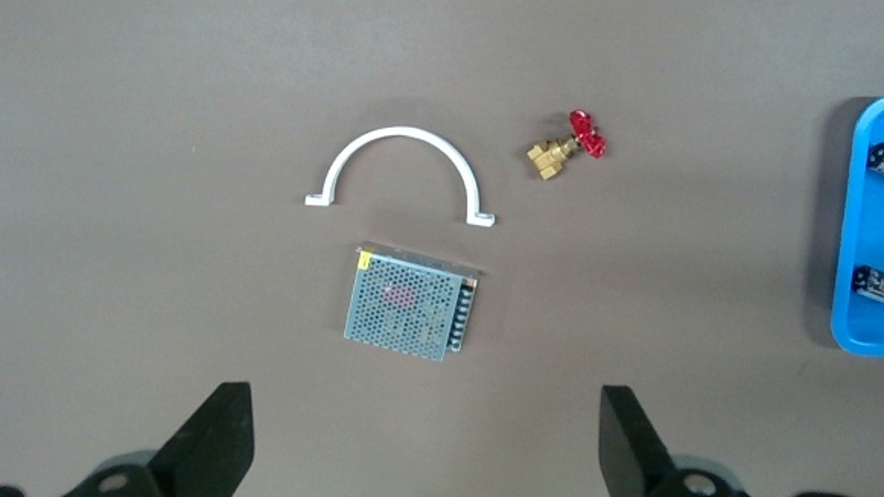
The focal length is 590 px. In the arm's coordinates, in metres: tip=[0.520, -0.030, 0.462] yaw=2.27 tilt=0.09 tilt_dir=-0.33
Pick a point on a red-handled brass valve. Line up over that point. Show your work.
Red-handled brass valve: pixel (546, 154)
Going straight down, the gripper lands at: (486, 194)
Gap right in the image ≈ 0.062 m
Gap up in the image ≈ 0.043 m
Image right, in the arm's axes = (cos(yaw), sin(yaw)) = (cos(2.27), sin(2.27)) = (-0.644, 0.765)
Image up, in the arm's axes = (-sin(yaw), cos(yaw)) = (-0.765, -0.644)
Move = gap right × image right + gap up × image up = 0.062 × (-0.644, 0.765) + 0.043 × (-0.765, -0.644) = (-0.073, 0.020) m
Target = tip + move = (0.520, -0.030) + (-0.073, 0.020) = (0.447, -0.010) m
Distance to move = √((-0.073)² + 0.020²) = 0.076 m
Lined up before the move (within 0.02 m)? 0.076 ≥ 0.02, so no
